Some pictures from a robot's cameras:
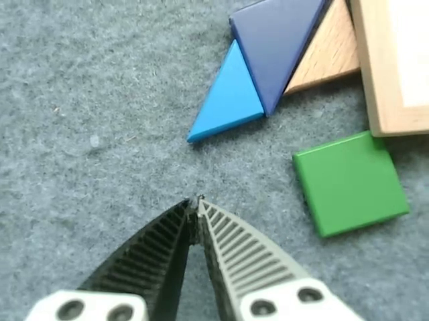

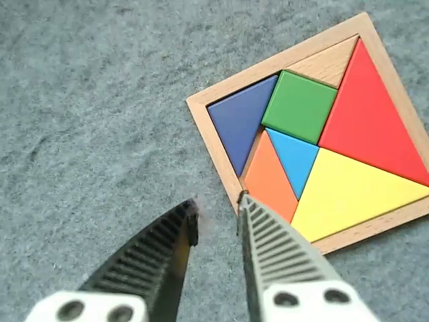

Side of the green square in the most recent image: right.
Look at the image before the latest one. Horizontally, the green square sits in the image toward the right.
